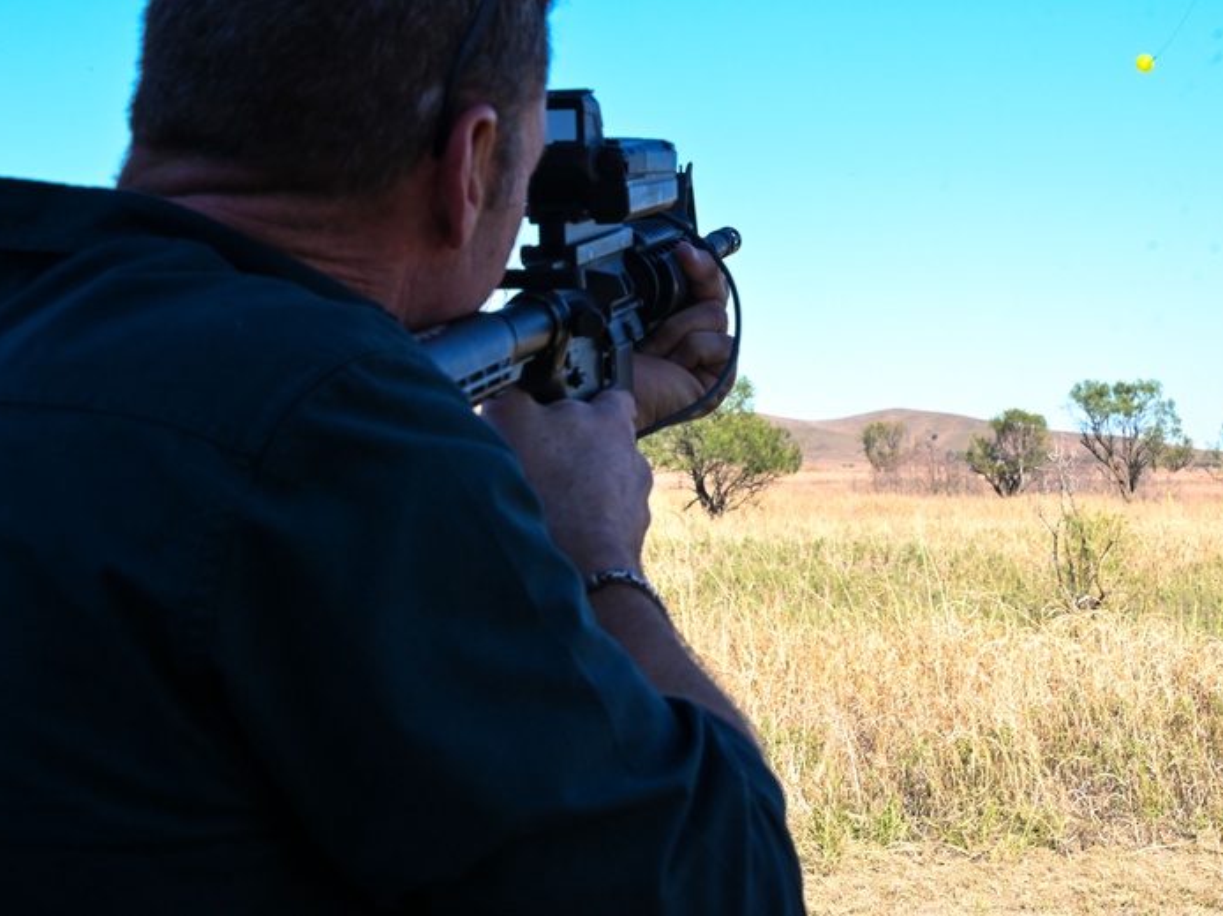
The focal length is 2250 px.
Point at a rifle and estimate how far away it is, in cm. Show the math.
Position in the image: (585, 270)
Opposite edges: (483, 400), (656, 140)
Apparent span = √((656 − 483)² + (400 − 140)²) = 312 px
Actual span ≈ 17.2 cm
Distance = focal length × actual span / apparent span = 2250 × 17.2 / 312 = 124.0 cm
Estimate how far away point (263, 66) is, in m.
0.918
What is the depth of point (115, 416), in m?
0.825
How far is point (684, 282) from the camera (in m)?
1.406
